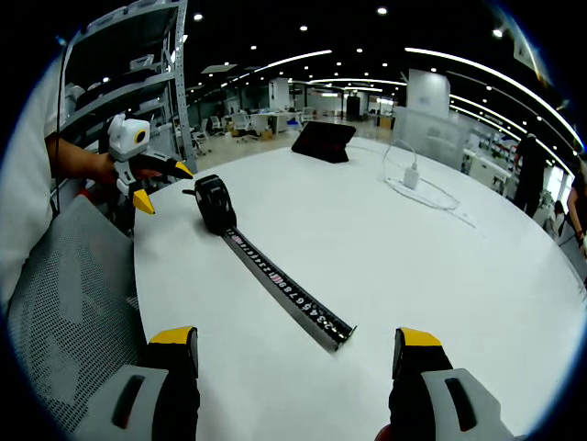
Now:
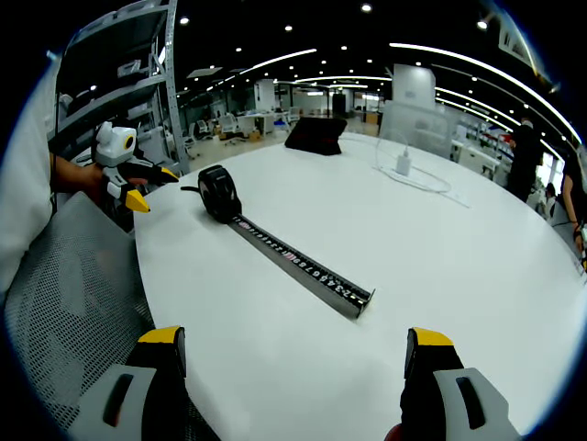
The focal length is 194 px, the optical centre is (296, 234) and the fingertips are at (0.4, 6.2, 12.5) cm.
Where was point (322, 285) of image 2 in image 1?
[304, 314]
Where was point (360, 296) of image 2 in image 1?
[342, 330]
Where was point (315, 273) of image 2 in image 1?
[298, 300]
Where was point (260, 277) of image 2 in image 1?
[247, 294]
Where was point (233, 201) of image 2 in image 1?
[228, 213]
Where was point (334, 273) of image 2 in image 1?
[318, 302]
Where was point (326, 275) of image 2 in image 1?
[309, 303]
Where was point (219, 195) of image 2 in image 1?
[214, 206]
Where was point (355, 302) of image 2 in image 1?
[335, 336]
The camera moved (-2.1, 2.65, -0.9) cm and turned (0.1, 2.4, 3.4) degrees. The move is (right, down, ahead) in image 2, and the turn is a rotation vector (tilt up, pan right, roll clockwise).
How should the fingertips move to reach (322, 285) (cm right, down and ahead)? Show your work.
In image 1: (304, 314)
Lens distortion: too large to triangulate
Depth by eye ≈ 18.4 cm
Right of the camera ≈ 2.5 cm
Down from the camera ≈ 5.0 cm
From the fingertips = (right, down, depth) − fingertips = (2.5, 5.0, 18.4) − (0.4, 6.2, 12.5) = (2.1, -1.2, 5.9) cm
Would the fingertips close on that exact spot? no
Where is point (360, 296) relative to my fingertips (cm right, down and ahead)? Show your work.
In image 1: (342, 330)
Lens distortion: too large to triangulate
Depth by eye ≈ 17.0 cm
Right of the camera ≈ 6.0 cm
Down from the camera ≈ 5.9 cm
From the fingertips = (right, down, depth) − fingertips = (6.0, 5.9, 17.0) − (0.4, 6.2, 12.5) = (5.6, -0.3, 4.5) cm
Would the fingertips close on that exact spot? no
